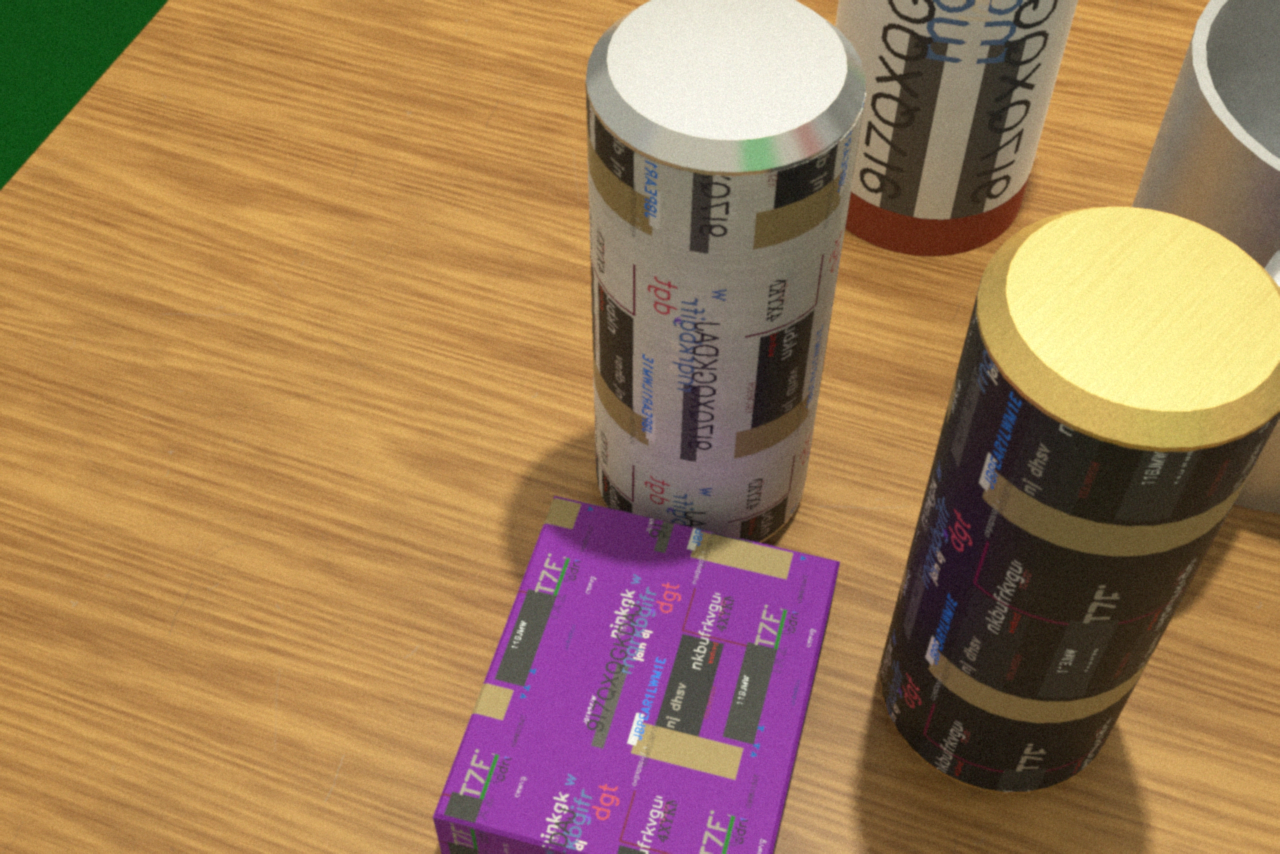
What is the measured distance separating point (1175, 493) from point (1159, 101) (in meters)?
0.273

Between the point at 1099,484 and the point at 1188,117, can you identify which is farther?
the point at 1188,117

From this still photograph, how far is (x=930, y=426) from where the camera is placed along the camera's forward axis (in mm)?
408

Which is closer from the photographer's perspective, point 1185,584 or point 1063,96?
point 1185,584

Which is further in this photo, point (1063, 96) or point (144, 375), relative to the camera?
point (1063, 96)

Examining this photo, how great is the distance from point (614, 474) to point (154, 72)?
0.752 ft

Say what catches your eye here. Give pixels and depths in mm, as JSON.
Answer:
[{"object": "can", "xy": [715, 252], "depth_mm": 294}]

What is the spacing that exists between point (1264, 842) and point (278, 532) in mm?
240

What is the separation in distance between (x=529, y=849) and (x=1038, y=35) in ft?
0.765

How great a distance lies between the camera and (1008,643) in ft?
0.965

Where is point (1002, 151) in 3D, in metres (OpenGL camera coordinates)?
(0.098, 0.074, -0.418)

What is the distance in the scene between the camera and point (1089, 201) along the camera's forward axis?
1.509 feet

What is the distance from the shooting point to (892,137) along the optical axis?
0.416m

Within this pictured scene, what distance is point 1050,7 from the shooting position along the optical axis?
38.4cm

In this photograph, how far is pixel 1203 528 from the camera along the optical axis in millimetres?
265

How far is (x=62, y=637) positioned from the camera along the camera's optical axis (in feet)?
1.205

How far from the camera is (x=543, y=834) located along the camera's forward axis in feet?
1.018

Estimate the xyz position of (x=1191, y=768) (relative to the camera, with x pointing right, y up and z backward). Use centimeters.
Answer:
(12.4, -7.7, -34.9)
